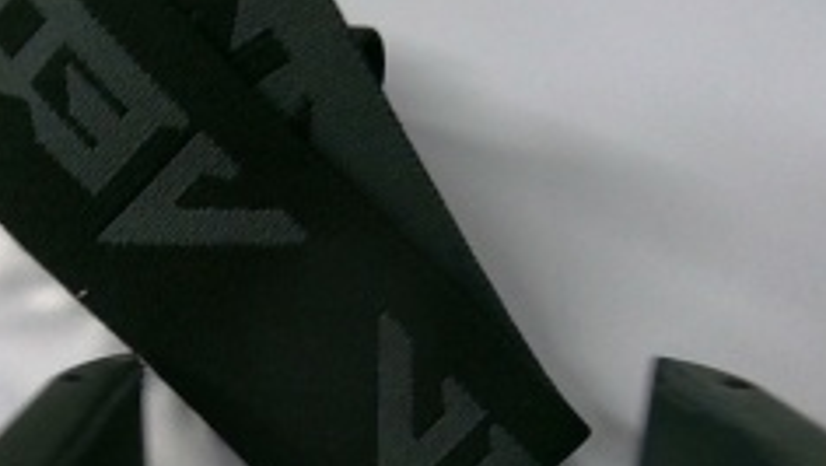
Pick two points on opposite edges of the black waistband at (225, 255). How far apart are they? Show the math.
Actual span ≈ 4.6 cm
Endpoints: (120, 338), (396, 123)
Span in the image = √((396 − 120)² + (338 − 123)²) = 350 px
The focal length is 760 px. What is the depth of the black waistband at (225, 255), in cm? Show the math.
Depth = focal length × actual span / span in the image = 760 × 4.6 / 350 = 10.0 cm
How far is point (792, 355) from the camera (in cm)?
10.5
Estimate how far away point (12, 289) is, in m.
0.101
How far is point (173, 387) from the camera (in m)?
0.100
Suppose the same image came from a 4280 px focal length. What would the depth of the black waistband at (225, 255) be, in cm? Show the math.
Depth = focal length × actual span / span in the image = 4280 × 4.6 / 350 = 56.3 cm
